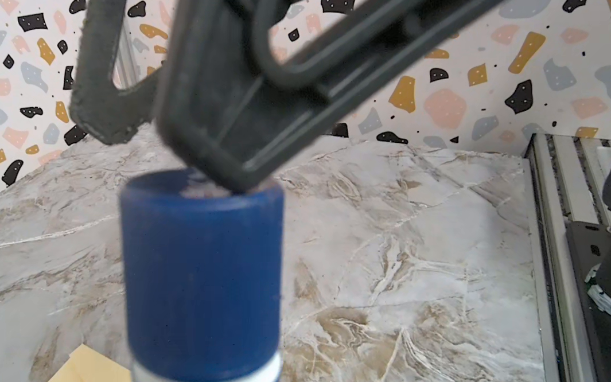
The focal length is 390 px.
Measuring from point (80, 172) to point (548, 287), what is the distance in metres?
0.62

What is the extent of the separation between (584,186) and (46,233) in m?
0.67

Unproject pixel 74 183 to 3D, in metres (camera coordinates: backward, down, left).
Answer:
(-0.543, -0.012, 0.363)

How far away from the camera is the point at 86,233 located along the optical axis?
0.45m

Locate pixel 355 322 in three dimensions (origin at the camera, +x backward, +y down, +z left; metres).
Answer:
(-0.361, 0.112, -0.041)

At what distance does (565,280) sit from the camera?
0.42 m

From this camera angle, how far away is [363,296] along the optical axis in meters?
0.39

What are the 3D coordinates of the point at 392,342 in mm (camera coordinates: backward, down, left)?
(-347, 122, -70)

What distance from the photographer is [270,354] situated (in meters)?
0.06

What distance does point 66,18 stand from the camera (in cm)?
64.1

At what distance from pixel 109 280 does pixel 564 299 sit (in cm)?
43.8

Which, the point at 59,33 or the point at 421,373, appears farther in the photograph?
the point at 59,33

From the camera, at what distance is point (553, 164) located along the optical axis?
60.5 cm

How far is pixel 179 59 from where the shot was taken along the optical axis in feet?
0.14

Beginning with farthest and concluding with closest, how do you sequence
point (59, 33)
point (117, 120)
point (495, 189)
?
point (59, 33), point (495, 189), point (117, 120)

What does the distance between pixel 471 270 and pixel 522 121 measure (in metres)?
0.32

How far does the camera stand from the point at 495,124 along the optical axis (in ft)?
2.20

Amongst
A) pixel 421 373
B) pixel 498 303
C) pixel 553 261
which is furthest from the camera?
pixel 553 261

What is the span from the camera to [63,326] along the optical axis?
0.33 m

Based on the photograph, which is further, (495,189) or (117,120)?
(495,189)

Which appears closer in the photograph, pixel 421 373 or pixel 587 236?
pixel 421 373

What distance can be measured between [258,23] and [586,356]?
1.309 ft

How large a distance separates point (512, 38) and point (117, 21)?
615mm
